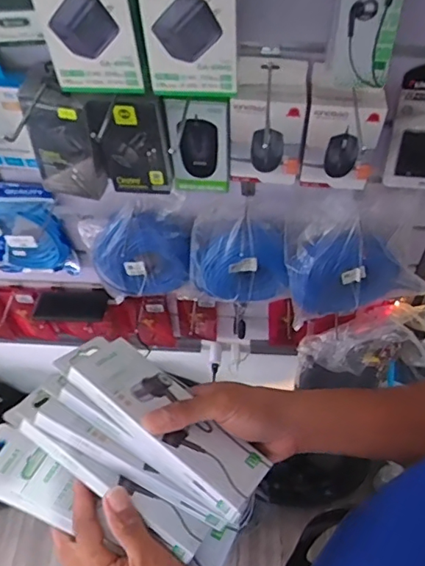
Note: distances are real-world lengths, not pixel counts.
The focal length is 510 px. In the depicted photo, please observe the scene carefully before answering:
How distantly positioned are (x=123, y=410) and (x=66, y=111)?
0.390 meters

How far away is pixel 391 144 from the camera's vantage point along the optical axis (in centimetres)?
71.6

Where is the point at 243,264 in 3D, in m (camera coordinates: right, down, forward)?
(0.053, -0.029, 0.857)

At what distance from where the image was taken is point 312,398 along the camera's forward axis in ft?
1.425

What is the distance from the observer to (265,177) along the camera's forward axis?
0.749 meters

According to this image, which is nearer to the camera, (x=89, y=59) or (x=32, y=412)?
(x=32, y=412)

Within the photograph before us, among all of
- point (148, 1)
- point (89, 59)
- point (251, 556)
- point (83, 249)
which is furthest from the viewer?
point (251, 556)

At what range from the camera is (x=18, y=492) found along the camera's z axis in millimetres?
445

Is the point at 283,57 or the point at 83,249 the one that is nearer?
the point at 283,57

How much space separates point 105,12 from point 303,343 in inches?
29.86

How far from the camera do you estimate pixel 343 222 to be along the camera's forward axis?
802mm

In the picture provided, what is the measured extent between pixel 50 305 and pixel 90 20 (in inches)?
25.61

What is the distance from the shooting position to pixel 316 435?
43.6 cm

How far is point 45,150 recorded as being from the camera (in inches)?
27.13

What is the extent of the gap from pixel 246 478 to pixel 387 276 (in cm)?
56.1

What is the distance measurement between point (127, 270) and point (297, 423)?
553mm

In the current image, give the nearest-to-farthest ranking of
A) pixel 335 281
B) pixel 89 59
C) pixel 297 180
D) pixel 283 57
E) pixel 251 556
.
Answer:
pixel 89 59 < pixel 283 57 < pixel 297 180 < pixel 335 281 < pixel 251 556

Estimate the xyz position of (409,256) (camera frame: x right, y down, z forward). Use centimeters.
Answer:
(36.5, -4.8, 91.6)

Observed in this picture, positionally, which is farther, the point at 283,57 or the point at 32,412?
the point at 283,57

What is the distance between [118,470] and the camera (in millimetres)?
420

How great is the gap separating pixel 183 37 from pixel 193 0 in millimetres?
37

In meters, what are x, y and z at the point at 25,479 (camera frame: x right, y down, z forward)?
(-0.163, 0.174, 0.451)

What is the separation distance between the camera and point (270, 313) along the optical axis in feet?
3.629
